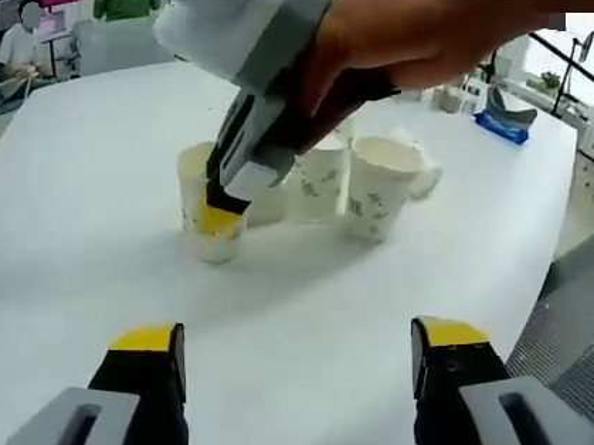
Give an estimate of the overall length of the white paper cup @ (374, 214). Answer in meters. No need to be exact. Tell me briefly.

Maybe 0.11 meters.

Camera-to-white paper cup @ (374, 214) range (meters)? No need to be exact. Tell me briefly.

Roughly 0.29 meters from the viewpoint.

